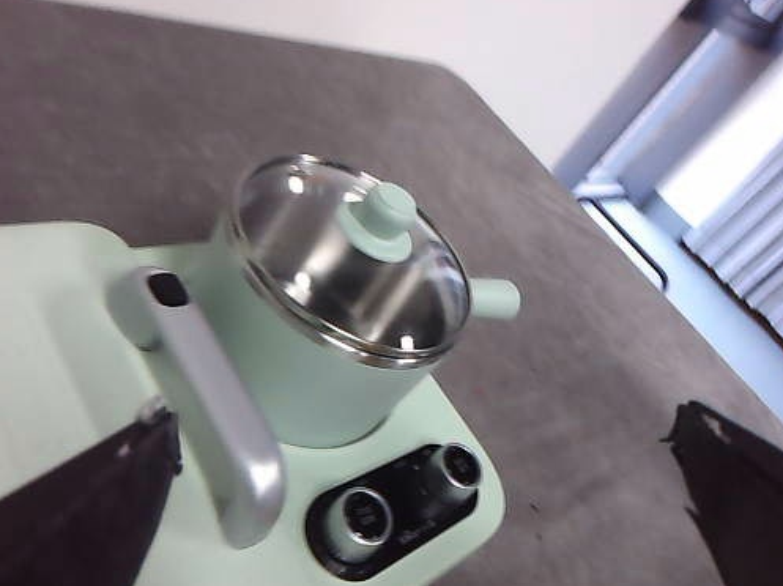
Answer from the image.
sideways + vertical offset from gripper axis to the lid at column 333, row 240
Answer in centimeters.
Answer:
left by 5.4 and down by 6.0
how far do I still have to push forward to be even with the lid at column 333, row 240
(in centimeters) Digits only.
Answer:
26.9
